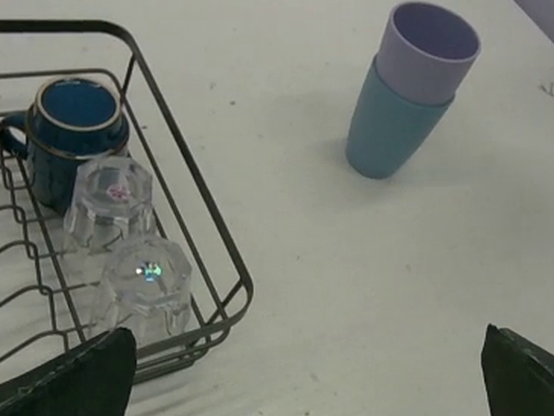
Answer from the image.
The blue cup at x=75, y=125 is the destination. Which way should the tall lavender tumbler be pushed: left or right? left
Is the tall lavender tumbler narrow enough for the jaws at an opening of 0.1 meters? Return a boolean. true
